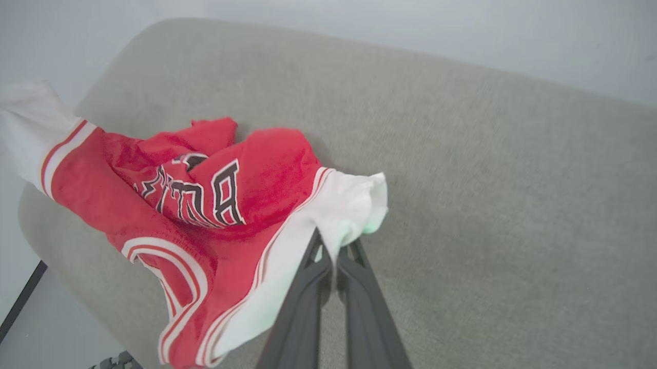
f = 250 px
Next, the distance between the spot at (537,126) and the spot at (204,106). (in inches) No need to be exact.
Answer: 16 inches
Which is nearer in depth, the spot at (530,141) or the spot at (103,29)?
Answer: the spot at (530,141)
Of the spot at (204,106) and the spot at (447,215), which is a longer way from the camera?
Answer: the spot at (204,106)
